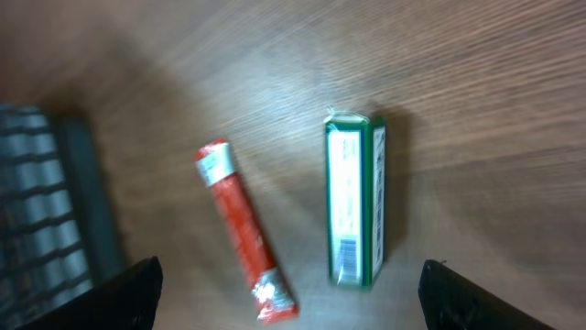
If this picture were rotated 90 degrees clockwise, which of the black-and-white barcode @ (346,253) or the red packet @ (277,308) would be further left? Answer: The red packet.
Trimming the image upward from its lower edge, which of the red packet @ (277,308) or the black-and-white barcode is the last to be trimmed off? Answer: The black-and-white barcode.
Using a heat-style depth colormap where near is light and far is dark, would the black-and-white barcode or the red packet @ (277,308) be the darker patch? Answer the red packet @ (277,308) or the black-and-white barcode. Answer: The red packet.
